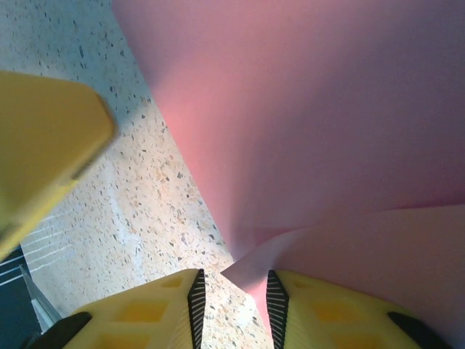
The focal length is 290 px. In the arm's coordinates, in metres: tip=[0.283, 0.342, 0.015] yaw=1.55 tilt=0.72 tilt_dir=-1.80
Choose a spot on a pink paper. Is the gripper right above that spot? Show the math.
Pink paper: pixel (399, 256)
Going straight down, the gripper lands at: (250, 273)
Gap right in the picture ≈ 0.042 m
Gap up in the picture ≈ 0.024 m
Picture right, in the arm's axes = (cos(yaw), sin(yaw)) = (cos(1.55), sin(1.55)) = (0.021, 1.000)
Picture up, in the arm's axes = (-sin(yaw), cos(yaw)) = (-1.000, 0.021)
Move = gap right × picture right + gap up × picture up = 0.042 × (0.021, 1.000) + 0.024 × (-1.000, 0.021) = (-0.023, 0.043) m
New position = tip + move = (0.283, 0.342) + (-0.023, 0.043) = (0.260, 0.385) m
Length of the move = √((-0.023)² + 0.043²) = 0.049 m
Lined up (within 0.02 m)? 0.049 ≥ 0.02, so no
